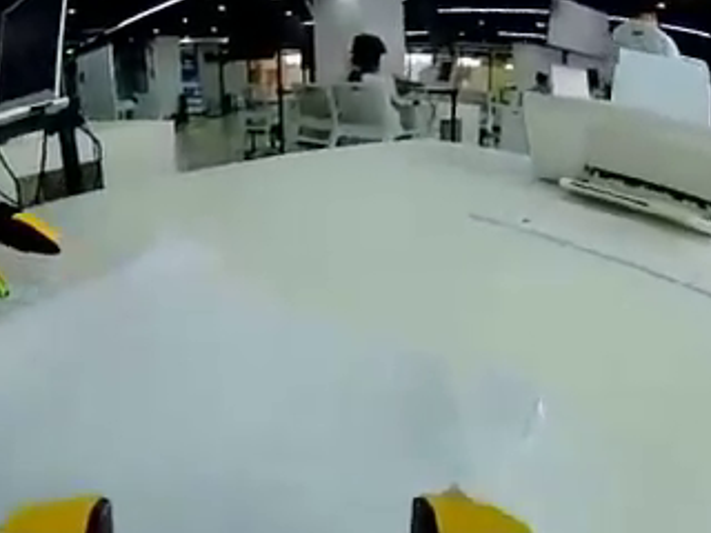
Compute the depth of the point at [76, 527] in camera coordinates. (in millimetres) Use a full sentence.
Answer:
From the look of it, the point at [76, 527] is 74 mm from the camera.
Please identify which of the point at [641, 214] and the point at [452, 409] is nearest the camera. Use a full sentence.
Answer:
Comparing the point at [641, 214] and the point at [452, 409], the smaller distance from the camera belongs to the point at [452, 409].
Depth to the point at [452, 216], please. (in millimetres) Use a full sentence.
Answer:
The distance from the camera to the point at [452, 216] comes out to 503 mm.
For the log: distance between the point at [452, 409] and the point at [29, 358] in millimetres? Use a full sentence.
Answer:
The real-world distance between the point at [452, 409] and the point at [29, 358] is approximately 218 mm.
Which is more close to camera, the point at [21, 438] or the point at [629, 200]? Use a full sentence.
Answer:
For the point at [21, 438] versus the point at [629, 200], closer to the camera is the point at [21, 438].
I want to know how far the point at [641, 214] is from the point at [452, 216]. (in millimetres) Use a full sentence.
Answer:
The straight-line distance between the point at [641, 214] and the point at [452, 216] is 333 mm.
Estimate the distance from the camera to the point at [29, 358]. (in millimetres) Use a full sentence.
Answer:
From where the picture was taken, the point at [29, 358] is about 205 mm away.
How far is the point at [76, 527] to the point at [629, 200] in millimetres? Use a full sentence.
Answer:
The estimated distance from the point at [629, 200] to the point at [76, 527] is 697 mm.
